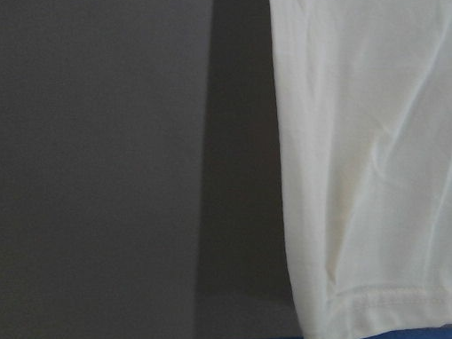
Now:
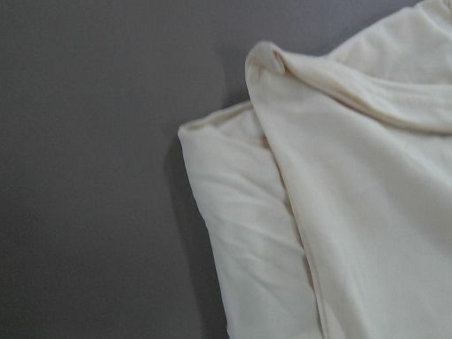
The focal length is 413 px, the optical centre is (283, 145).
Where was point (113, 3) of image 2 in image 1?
out of view
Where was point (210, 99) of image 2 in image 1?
out of view
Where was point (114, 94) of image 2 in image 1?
out of view
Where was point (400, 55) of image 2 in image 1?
out of view
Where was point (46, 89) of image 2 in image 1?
out of view
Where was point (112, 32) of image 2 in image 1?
out of view
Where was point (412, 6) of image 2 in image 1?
out of view
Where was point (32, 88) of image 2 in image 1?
out of view
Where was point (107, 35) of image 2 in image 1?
out of view
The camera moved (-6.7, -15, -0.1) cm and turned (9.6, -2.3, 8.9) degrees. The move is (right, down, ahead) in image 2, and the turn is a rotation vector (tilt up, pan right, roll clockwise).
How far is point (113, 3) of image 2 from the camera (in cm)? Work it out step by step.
Match in image 1: out of view, so can't triangulate
Estimated depth ≈ 22.9 cm
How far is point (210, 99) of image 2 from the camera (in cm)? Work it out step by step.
Match in image 1: out of view, so can't triangulate
Estimated depth ≈ 22.6 cm
